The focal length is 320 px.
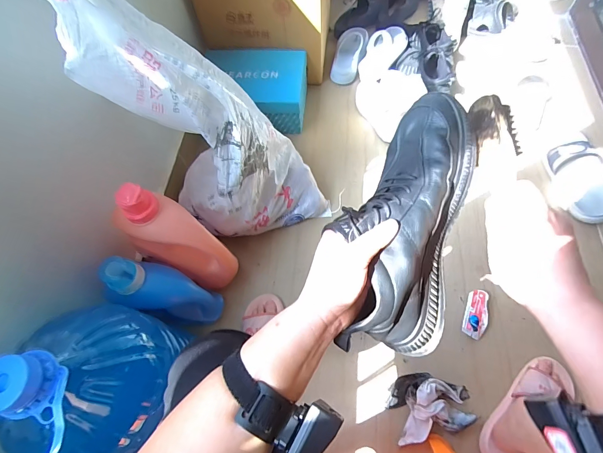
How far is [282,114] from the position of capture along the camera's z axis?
1042mm

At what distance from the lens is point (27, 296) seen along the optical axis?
0.596 meters

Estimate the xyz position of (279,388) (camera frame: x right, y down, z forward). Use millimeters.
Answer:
(-18, 135, 271)

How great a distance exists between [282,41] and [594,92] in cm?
105.8

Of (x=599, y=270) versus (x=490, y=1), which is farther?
(x=490, y=1)

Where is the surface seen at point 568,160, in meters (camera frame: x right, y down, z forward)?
(0.765, -0.189, 0.926)

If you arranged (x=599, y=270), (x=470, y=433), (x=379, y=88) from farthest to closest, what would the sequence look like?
(x=379, y=88)
(x=599, y=270)
(x=470, y=433)

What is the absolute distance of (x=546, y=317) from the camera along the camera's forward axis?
0.844 ft

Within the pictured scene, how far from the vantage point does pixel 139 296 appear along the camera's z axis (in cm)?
62.7

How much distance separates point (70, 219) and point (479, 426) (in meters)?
0.949

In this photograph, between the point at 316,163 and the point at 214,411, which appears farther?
the point at 316,163

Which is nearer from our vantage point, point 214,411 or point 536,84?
point 214,411

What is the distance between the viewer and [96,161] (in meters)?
0.676

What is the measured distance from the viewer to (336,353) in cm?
76.2

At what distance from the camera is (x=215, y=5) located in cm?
97.1

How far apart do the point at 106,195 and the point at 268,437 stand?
665 mm

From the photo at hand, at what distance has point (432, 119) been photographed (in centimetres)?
33.3

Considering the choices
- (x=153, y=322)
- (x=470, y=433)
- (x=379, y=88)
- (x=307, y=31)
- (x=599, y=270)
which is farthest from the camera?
(x=379, y=88)

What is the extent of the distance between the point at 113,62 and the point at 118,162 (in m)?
0.361

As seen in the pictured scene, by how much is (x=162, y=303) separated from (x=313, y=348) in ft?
1.588

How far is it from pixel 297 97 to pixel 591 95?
0.983m

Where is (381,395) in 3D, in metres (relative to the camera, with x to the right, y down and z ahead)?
(0.180, 0.381, 0.730)

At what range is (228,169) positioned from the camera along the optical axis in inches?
26.25
